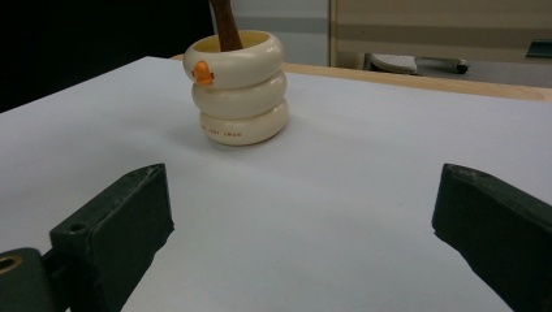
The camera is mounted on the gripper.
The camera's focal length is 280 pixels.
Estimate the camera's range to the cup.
10.5 inches.

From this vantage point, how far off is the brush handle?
11.0 inches, roughly.

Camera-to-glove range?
There isn't a glove in this view.

